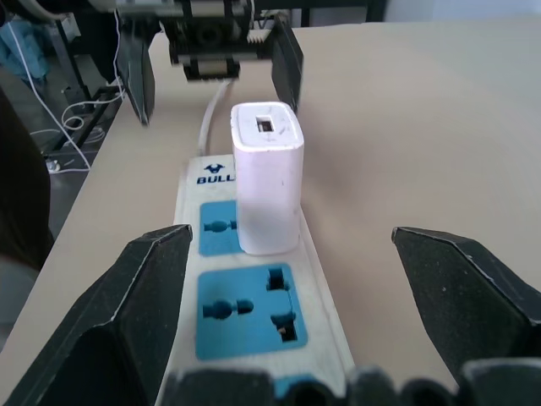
[request] What's your best estimate of how long the charger is? Measure in cm. A rough figure will do. Spell it out.
[reply] Six centimetres.
[request] Confirm or deny: the charger is wider than 1 centimetre. Answer yes or no.
[reply] Yes.
